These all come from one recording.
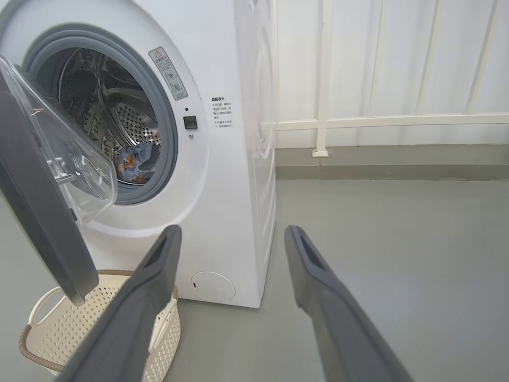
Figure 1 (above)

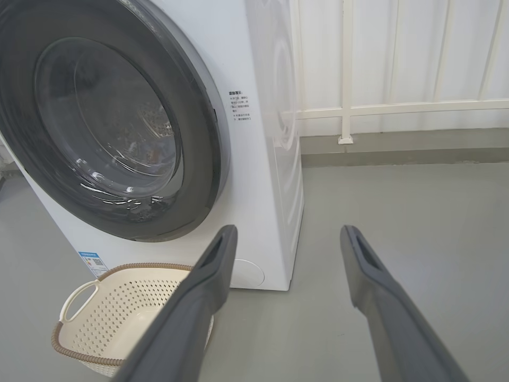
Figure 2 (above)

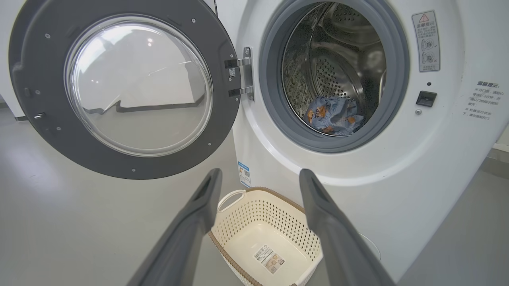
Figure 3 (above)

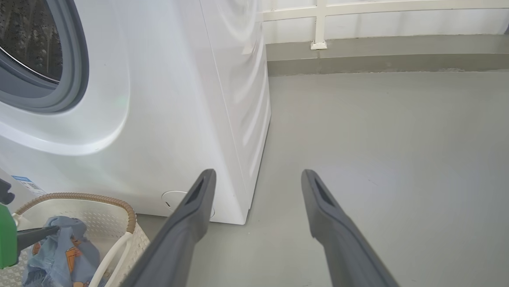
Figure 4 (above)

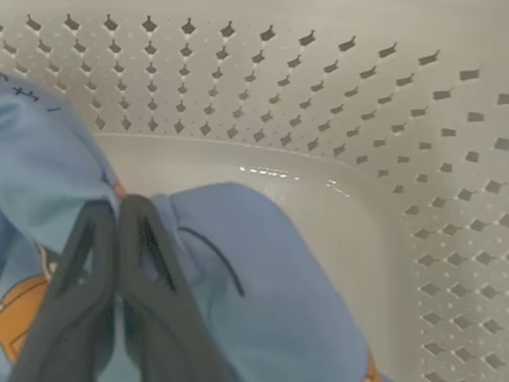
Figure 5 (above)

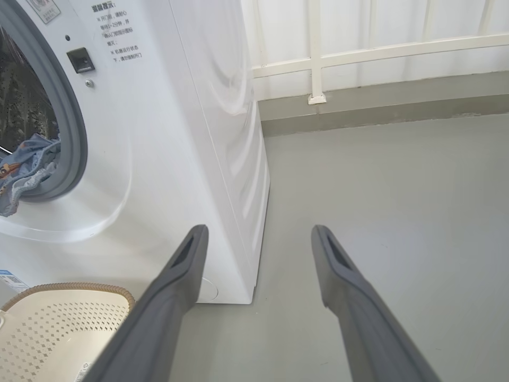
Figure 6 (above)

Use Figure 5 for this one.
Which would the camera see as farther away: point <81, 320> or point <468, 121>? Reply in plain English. Farther: point <468, 121>
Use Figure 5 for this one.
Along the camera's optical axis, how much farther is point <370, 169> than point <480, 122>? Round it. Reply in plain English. 5 cm.
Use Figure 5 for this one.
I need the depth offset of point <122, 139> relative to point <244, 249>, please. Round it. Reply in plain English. Point <122, 139> is 12 cm farther back.
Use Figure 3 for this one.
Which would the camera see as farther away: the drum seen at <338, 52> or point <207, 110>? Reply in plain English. The drum seen at <338, 52> sits farther back.
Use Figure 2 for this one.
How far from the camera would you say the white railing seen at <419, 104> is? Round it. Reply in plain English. Approximately 103 cm.
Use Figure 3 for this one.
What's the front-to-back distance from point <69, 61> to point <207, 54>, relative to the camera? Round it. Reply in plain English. About 11 cm further away.
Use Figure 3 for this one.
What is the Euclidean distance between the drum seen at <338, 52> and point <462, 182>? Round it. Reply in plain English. 54 cm
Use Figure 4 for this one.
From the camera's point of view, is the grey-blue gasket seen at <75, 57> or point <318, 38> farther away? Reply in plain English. The farther one is point <318, 38>.
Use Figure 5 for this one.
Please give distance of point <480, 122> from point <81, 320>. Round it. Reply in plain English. Roughly 14 cm.
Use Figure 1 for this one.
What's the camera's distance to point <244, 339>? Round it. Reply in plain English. Its depth is about 54 cm.
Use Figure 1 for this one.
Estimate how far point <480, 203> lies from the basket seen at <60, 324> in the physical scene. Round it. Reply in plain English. The distance is about 125 cm.
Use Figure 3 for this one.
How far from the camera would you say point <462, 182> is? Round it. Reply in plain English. Its depth is about 26 cm.
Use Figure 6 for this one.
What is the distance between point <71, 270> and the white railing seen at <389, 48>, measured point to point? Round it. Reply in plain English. My estimate is 109 cm.
